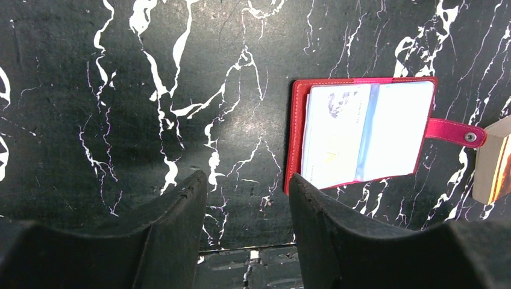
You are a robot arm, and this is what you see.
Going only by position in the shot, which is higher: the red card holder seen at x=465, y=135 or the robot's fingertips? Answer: The red card holder seen at x=465, y=135 is higher in the shot.
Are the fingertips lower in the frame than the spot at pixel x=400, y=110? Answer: Yes.
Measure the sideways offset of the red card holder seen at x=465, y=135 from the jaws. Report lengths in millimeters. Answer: 213 millimeters right, approximately.
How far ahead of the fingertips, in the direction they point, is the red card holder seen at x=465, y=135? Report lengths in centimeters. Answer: 8.9 centimeters more.
